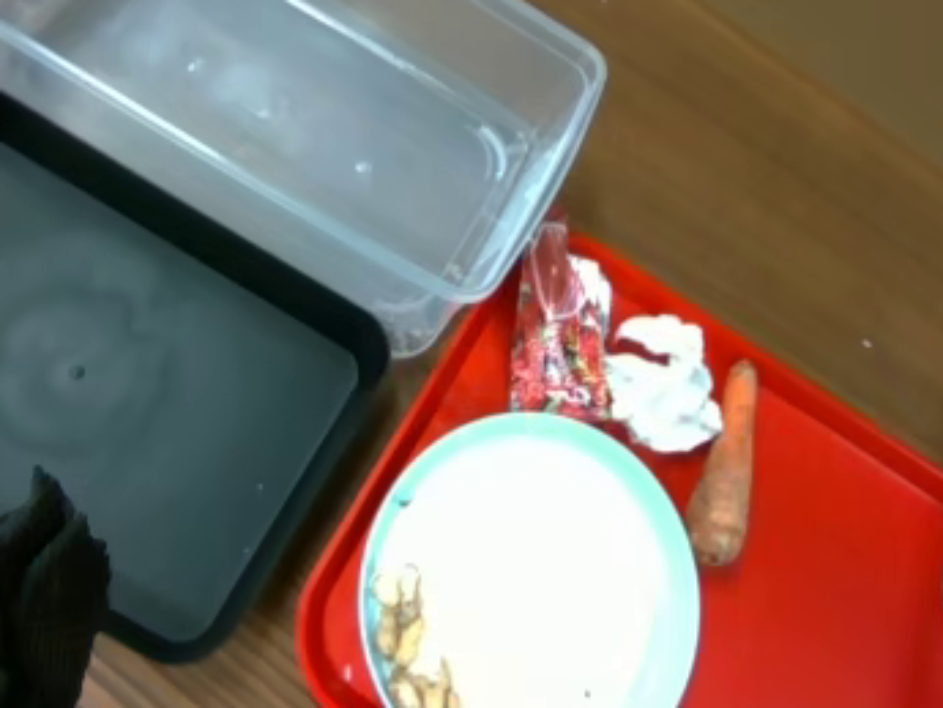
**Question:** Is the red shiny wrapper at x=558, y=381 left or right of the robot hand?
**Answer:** right

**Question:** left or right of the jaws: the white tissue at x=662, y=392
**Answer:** right

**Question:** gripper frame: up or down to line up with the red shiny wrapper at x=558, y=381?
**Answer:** down

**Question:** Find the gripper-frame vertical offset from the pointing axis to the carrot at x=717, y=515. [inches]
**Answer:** down: 11.2 in

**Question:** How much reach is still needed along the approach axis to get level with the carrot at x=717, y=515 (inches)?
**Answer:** ~11.8 in

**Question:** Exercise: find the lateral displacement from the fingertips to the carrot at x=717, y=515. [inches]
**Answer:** right: 4.1 in

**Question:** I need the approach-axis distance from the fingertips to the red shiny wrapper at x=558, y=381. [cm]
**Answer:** ~34.7 cm

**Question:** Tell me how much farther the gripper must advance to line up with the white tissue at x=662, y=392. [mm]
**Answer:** ~349 mm

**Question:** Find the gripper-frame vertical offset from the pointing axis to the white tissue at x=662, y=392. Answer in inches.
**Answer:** down: 9.4 in

